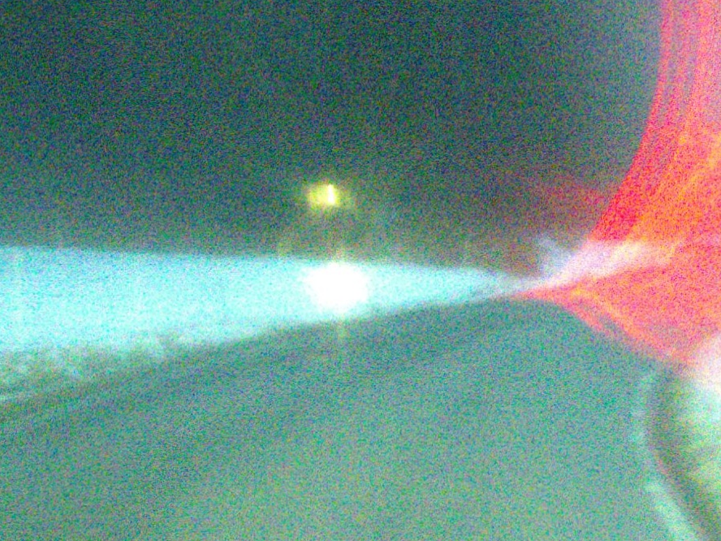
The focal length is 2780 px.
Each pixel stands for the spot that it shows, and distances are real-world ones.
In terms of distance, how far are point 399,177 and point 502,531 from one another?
32.3 meters

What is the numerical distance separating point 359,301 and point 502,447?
27.1m

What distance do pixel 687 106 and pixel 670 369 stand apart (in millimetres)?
949

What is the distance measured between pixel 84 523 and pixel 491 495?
2.63m

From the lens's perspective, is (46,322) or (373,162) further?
(373,162)

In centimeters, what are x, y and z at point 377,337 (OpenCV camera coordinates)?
(28, 111, 4639)

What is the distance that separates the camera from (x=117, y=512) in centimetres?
1509

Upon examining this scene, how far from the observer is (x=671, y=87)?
10.1m

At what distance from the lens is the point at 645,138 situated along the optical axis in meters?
10.2

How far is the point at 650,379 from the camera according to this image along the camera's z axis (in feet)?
33.2

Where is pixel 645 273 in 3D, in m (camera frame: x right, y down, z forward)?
(1.05, 0.01, 10.23)

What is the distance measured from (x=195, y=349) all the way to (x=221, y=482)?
54.4 feet

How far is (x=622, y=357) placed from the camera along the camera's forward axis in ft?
33.6

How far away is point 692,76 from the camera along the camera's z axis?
10048 mm

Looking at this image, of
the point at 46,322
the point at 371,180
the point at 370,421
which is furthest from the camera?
the point at 371,180

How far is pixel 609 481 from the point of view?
16635 millimetres

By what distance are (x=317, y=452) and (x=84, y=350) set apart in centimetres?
1743

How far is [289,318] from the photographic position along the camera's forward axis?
151 feet

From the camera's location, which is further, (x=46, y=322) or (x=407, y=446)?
(x=46, y=322)

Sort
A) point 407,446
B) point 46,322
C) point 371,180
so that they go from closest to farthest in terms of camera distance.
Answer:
point 407,446
point 46,322
point 371,180

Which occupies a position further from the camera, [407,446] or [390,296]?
[390,296]

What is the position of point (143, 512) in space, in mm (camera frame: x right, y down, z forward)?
(-1204, 1329, 15451)

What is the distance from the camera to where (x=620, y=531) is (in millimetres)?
14139
